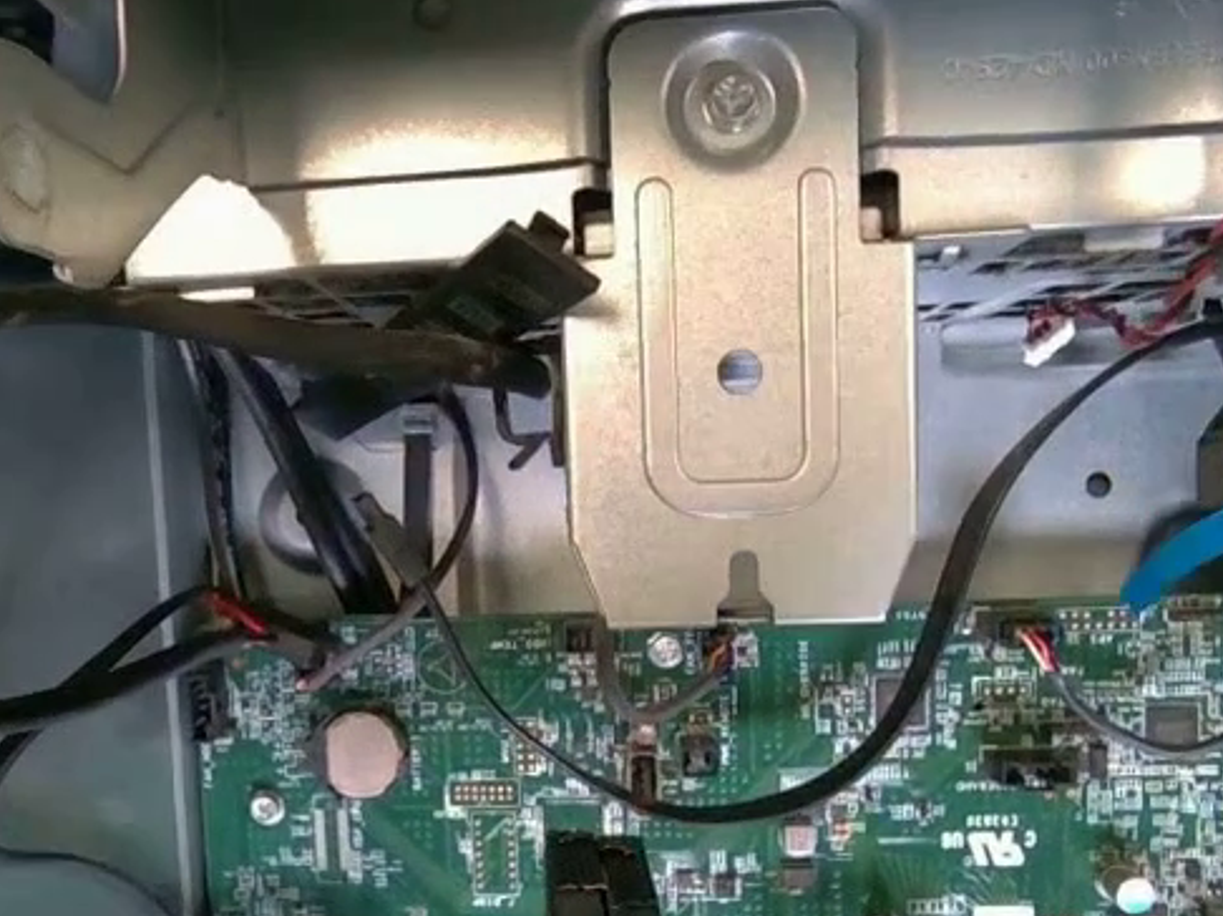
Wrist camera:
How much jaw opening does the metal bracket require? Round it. Probably around 5 cm.
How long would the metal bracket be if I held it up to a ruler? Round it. It comes to about 7 cm.
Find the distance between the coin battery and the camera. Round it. It's 23 cm away.
